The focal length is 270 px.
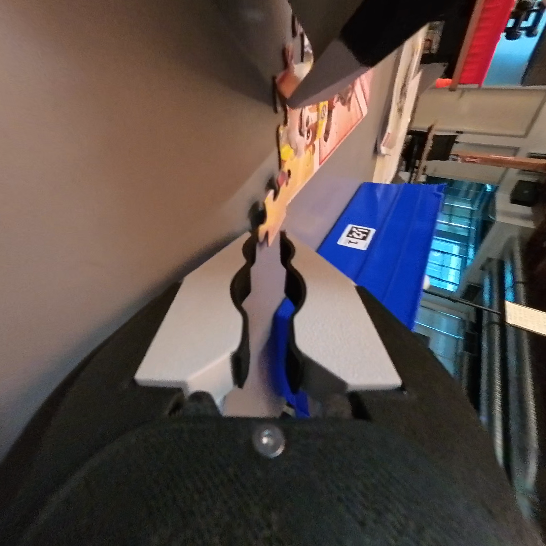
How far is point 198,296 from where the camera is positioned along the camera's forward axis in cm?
8.9

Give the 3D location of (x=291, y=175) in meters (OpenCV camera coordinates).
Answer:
(0.012, -0.067, 0.176)

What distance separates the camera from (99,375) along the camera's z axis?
0.07 m

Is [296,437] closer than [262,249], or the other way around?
[296,437]

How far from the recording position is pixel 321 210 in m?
0.26

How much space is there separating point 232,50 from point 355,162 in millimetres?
249

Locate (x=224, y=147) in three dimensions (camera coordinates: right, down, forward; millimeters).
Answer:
(-22, -56, 113)

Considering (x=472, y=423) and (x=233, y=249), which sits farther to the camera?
(x=233, y=249)

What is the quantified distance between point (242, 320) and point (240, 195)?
78 millimetres

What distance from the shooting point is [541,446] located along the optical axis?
3.71 m

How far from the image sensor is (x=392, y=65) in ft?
1.07

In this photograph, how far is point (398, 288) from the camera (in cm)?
22.8

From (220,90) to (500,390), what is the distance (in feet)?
20.79

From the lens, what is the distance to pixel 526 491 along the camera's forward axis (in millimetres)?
3473

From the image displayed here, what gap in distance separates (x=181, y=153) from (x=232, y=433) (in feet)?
0.29

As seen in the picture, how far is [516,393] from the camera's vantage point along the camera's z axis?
4255 mm

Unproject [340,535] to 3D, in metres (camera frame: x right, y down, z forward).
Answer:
(0.010, 0.039, 0.042)

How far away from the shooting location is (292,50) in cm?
12.9

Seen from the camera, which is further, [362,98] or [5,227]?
[362,98]

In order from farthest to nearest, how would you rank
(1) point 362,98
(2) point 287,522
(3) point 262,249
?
(1) point 362,98, (3) point 262,249, (2) point 287,522

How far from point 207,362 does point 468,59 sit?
6.041 ft

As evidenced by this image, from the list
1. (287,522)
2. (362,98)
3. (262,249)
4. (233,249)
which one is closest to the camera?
(287,522)

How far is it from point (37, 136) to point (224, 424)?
0.250 ft
